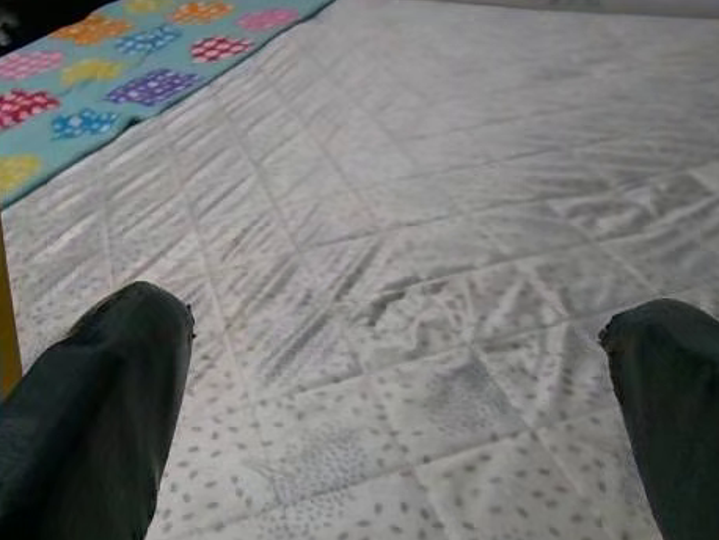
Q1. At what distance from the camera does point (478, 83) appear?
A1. 96.7 centimetres

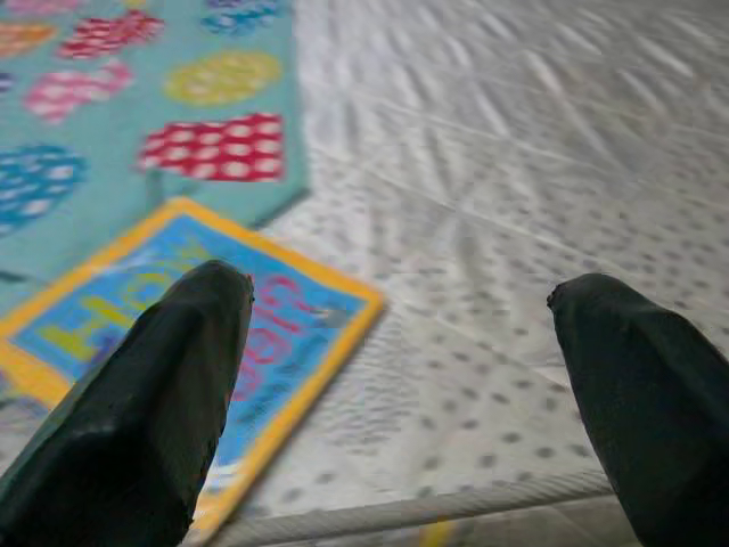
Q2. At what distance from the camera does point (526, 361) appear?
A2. 25.8 centimetres

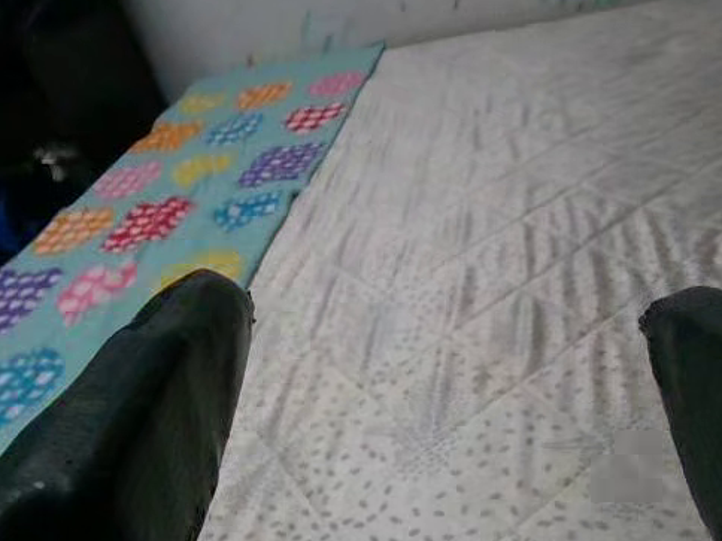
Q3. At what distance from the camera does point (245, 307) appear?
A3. 10.2 centimetres

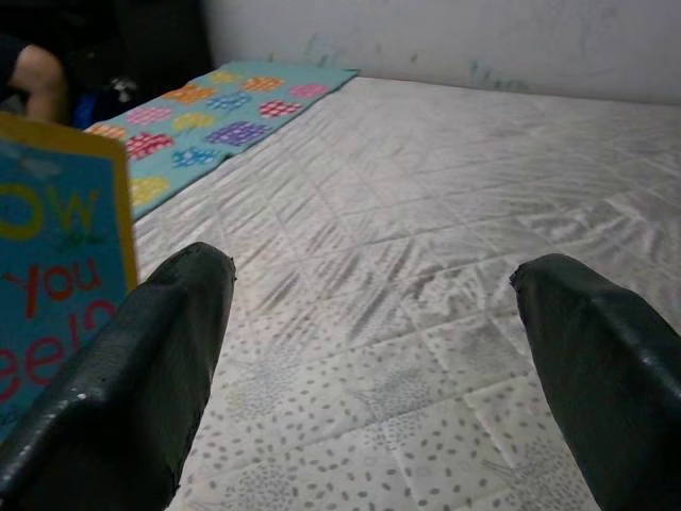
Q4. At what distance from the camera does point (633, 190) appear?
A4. 78.1 centimetres

